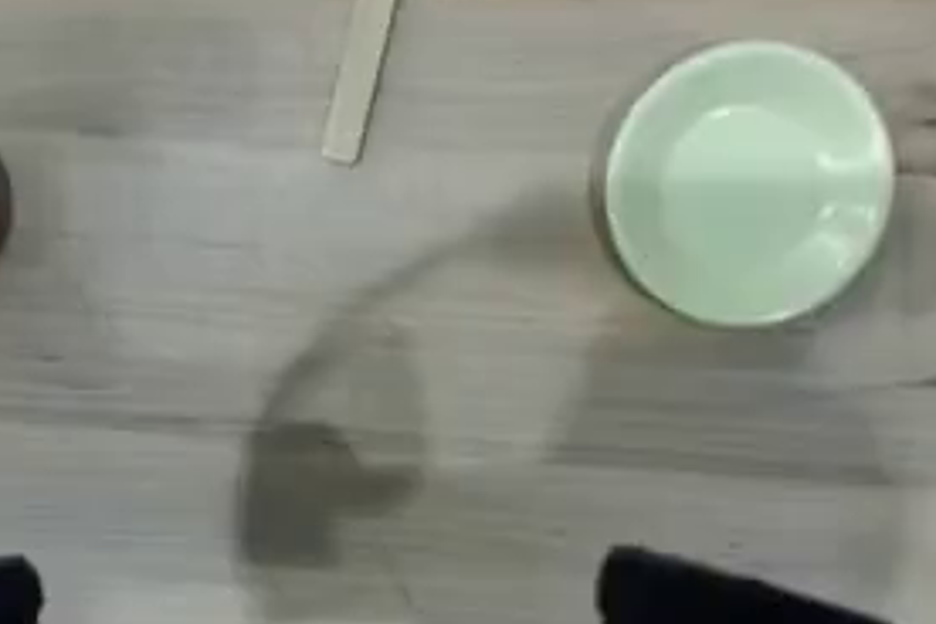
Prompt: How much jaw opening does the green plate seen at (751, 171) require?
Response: 8.0 centimeters

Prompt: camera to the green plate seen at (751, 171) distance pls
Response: 35.7 centimeters

